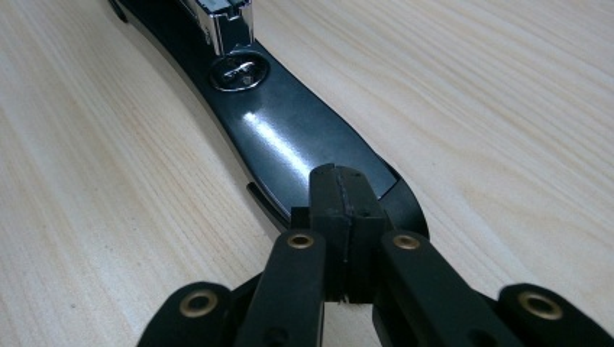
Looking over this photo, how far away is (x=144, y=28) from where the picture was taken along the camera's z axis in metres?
0.167

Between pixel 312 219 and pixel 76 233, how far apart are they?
0.103 metres

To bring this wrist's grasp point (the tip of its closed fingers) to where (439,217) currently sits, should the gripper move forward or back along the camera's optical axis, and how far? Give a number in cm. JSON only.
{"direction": "forward", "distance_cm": 2.0}

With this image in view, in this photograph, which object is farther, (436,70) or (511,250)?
(436,70)

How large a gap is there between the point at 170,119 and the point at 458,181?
136 mm

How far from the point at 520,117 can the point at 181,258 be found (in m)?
0.173

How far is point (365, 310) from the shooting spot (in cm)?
10.7

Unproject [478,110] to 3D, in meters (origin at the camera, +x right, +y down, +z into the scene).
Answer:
(0.088, -0.032, 0.161)

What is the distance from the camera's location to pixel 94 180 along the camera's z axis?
0.133m

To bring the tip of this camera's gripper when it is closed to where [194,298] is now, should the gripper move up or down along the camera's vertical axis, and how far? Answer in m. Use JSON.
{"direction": "down", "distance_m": 0.017}

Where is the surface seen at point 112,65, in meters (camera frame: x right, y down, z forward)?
(-0.102, -0.056, 0.164)

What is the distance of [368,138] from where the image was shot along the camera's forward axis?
0.490 feet

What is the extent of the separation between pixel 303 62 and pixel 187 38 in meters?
0.059

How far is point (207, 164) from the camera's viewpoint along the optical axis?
5.47 inches

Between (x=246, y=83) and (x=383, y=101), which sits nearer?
(x=246, y=83)

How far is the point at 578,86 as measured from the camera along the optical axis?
0.172 metres

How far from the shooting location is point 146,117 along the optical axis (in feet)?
0.489

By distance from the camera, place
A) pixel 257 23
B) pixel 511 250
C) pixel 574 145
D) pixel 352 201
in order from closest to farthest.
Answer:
pixel 352 201, pixel 511 250, pixel 574 145, pixel 257 23

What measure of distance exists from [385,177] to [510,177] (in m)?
0.079

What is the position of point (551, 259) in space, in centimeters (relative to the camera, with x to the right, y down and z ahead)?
(9.8, 3.5, 12.6)

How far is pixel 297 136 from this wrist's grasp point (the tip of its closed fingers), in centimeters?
2.9

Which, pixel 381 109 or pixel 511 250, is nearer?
pixel 511 250

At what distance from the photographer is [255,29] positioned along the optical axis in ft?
0.594

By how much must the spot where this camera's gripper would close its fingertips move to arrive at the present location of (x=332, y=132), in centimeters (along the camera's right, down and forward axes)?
(0.2, -2.3, 1.4)

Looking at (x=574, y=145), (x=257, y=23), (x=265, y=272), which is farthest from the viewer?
(x=257, y=23)

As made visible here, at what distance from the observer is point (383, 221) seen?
7.4 cm

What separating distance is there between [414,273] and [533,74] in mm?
173
